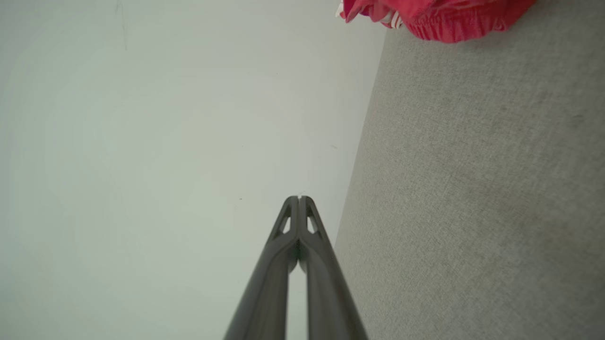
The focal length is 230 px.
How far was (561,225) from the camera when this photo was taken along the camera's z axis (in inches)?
4.20

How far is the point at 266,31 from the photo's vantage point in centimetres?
43.3

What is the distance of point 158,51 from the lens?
1.345 ft

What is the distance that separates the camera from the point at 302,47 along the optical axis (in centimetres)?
44.1

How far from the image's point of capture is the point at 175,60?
0.422 metres

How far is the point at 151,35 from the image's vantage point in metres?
0.404

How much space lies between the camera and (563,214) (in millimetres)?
107

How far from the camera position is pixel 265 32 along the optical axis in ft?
1.421
